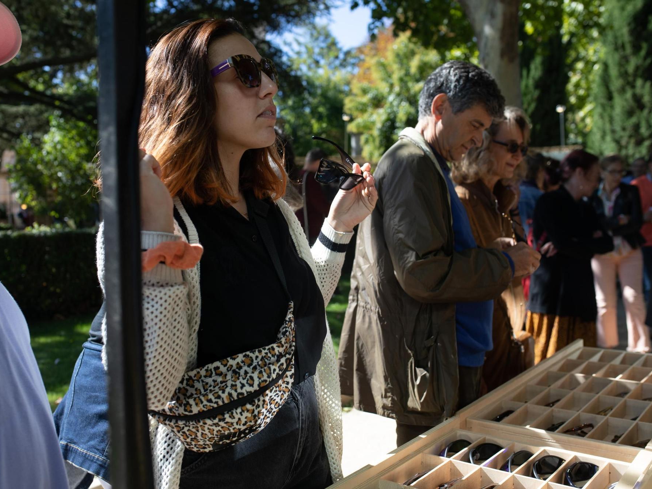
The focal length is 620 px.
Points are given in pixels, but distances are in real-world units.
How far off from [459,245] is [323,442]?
3.77 feet

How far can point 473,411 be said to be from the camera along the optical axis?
81.7 inches

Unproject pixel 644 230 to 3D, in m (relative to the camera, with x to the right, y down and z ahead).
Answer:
(3.93, -0.18, 7.59)

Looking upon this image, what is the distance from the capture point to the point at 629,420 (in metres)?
2.01

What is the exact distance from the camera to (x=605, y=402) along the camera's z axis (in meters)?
2.25

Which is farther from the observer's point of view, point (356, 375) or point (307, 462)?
point (356, 375)

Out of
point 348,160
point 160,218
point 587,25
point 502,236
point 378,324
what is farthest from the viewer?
point 587,25

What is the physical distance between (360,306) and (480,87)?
3.43ft

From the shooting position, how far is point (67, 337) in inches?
286

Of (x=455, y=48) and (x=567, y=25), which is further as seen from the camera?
(x=567, y=25)

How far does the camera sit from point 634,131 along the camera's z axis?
73.9ft

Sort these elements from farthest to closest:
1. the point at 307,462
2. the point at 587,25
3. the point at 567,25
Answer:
the point at 567,25, the point at 587,25, the point at 307,462

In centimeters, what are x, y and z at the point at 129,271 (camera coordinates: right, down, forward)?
(-20, 3, 64)

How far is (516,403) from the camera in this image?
2.19m

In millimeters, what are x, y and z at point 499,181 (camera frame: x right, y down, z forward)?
(972, -354, 3458)

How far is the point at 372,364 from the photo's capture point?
99.8 inches

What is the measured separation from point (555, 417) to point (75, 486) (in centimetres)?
153

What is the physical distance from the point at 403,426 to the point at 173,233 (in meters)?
1.80

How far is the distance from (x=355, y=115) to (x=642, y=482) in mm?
32407

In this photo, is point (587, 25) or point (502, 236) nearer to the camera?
point (502, 236)

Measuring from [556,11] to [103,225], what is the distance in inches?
396

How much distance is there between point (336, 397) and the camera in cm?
173

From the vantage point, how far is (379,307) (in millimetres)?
2477
